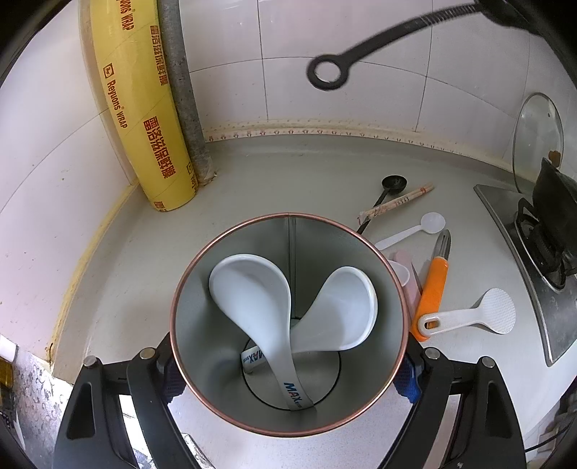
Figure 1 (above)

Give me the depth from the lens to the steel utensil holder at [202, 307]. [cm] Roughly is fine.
~10 cm.

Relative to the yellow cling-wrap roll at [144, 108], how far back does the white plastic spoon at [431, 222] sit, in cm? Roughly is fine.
~8 cm.

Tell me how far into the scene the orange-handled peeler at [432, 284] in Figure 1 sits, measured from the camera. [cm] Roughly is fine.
~20 cm.

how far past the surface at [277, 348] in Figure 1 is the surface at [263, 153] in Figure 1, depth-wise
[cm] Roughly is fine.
~31 cm.

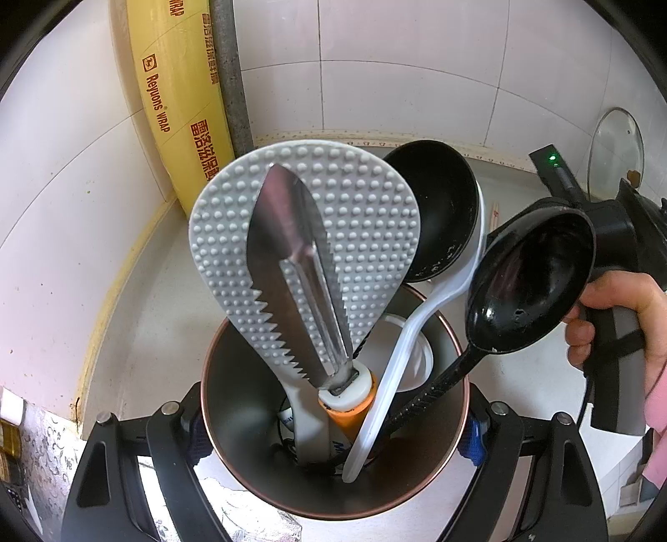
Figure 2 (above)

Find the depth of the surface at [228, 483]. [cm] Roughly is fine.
~15 cm.

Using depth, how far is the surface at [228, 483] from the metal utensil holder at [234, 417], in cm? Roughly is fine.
~13 cm.

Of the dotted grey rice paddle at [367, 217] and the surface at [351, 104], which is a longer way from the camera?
The surface at [351, 104].

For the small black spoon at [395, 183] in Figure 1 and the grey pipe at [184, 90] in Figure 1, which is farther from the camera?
The small black spoon.

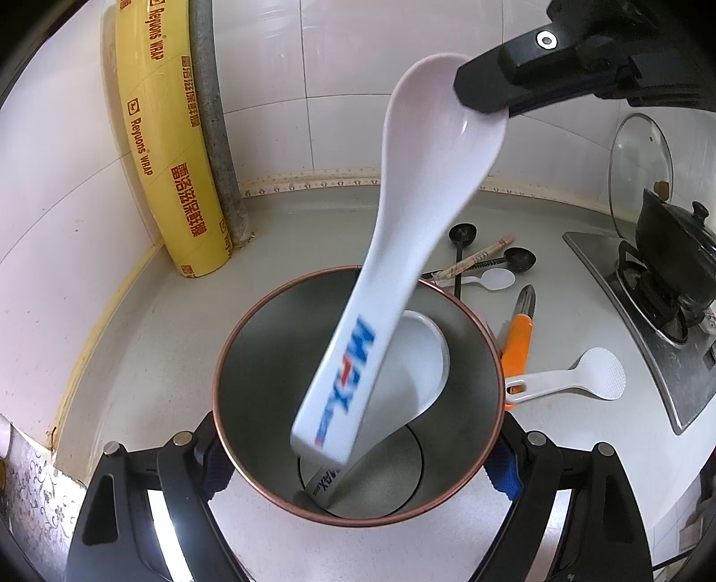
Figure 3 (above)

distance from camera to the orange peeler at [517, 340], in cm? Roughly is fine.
~23 cm.

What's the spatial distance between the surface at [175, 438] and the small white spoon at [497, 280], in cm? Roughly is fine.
~34 cm.

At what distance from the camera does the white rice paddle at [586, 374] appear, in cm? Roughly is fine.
~21 cm.

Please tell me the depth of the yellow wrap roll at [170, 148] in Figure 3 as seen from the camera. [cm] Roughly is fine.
~21 cm.

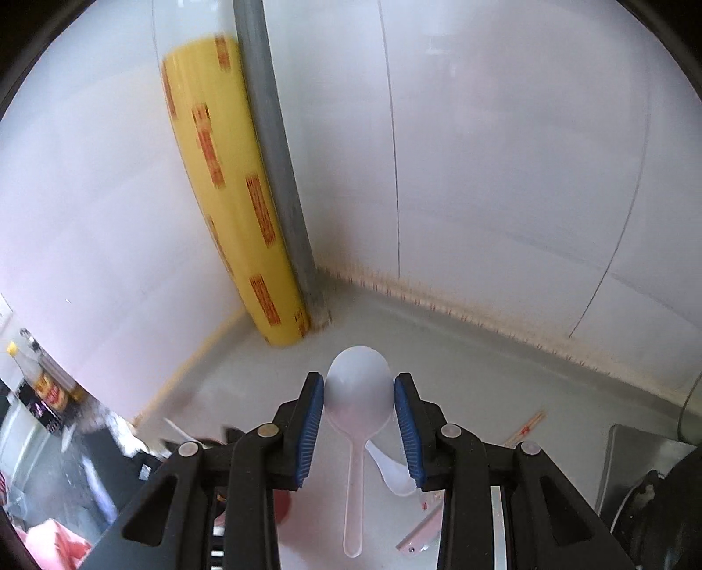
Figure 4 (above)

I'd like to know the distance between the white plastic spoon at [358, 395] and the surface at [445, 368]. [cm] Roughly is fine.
~32 cm.

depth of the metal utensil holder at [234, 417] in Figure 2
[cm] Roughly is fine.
~10 cm.

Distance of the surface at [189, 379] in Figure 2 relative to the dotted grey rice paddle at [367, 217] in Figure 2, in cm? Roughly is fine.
~24 cm.

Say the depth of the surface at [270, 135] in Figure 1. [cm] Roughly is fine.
~39 cm.

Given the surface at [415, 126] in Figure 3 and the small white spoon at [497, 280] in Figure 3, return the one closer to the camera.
The surface at [415, 126] in Figure 3.

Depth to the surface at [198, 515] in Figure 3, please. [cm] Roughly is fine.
~4 cm.

